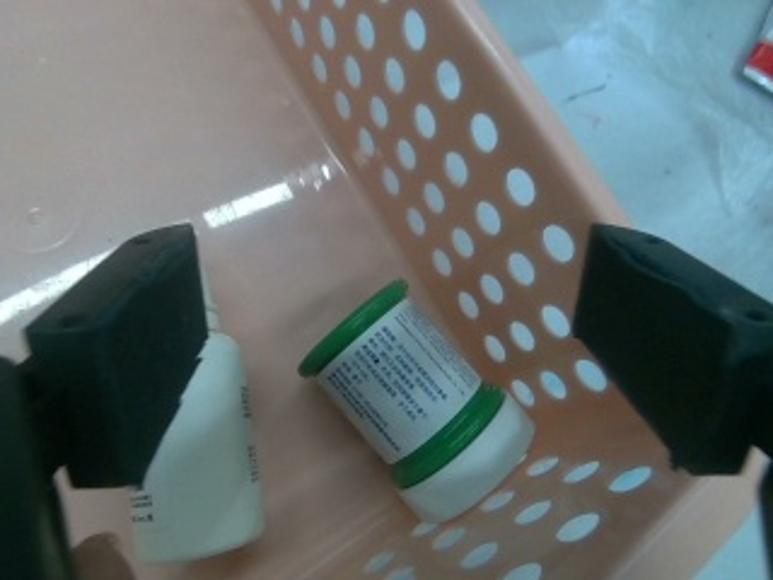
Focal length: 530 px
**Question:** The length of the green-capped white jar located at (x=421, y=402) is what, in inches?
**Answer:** 2.2 in

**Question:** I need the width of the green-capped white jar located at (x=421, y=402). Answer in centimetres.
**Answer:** 3.3 cm

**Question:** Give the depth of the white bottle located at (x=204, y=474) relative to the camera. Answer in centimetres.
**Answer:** 12.3 cm

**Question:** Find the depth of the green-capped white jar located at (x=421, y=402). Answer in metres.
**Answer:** 0.129 m

